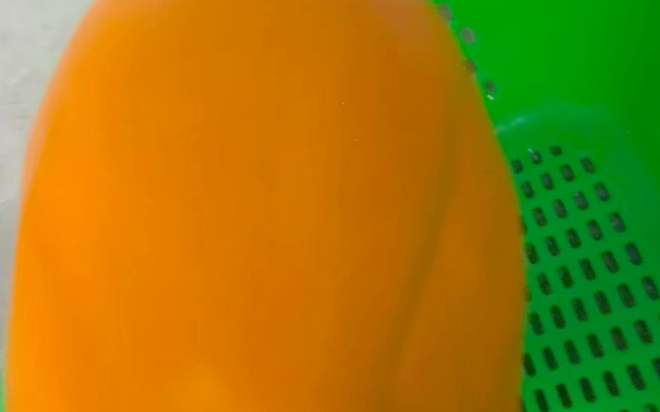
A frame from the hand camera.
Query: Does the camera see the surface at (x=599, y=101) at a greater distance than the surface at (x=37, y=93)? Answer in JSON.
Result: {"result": false}
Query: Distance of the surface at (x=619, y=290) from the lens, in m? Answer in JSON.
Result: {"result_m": 0.175}
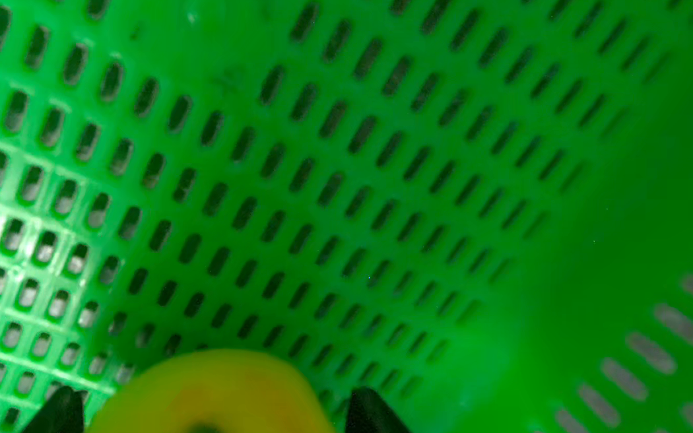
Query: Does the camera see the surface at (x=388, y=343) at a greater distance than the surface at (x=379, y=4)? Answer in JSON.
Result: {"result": true}
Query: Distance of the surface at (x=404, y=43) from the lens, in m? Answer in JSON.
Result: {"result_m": 0.083}
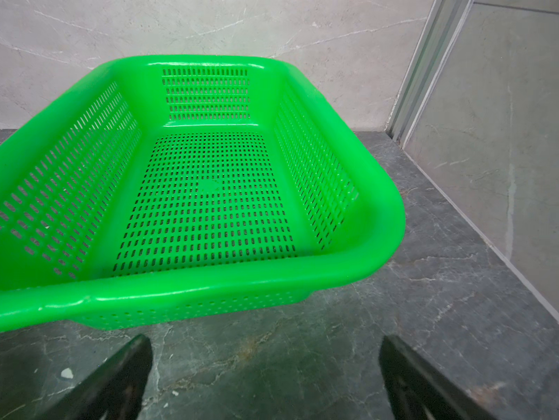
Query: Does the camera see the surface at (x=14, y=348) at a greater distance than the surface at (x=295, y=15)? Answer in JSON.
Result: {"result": false}
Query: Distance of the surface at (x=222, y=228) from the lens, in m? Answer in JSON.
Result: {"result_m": 0.237}
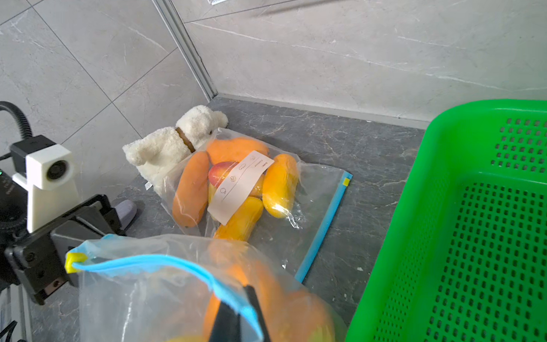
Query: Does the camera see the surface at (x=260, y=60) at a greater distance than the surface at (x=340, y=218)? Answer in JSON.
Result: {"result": true}
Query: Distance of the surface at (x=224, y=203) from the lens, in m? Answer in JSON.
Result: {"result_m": 0.417}
